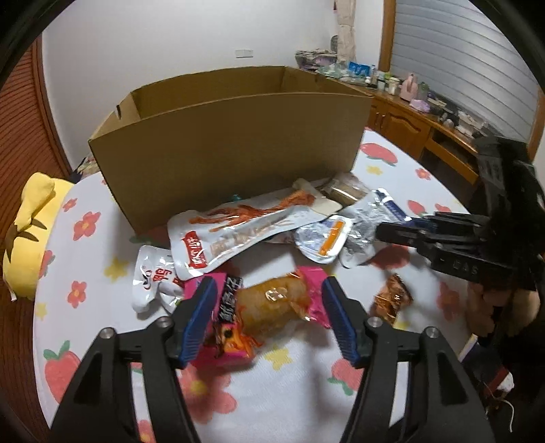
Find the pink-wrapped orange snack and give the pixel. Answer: (275, 303)
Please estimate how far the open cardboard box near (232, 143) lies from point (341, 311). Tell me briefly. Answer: About 6.4 inches, straight-line.
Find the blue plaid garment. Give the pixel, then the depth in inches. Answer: No blue plaid garment in view, so I can't say.
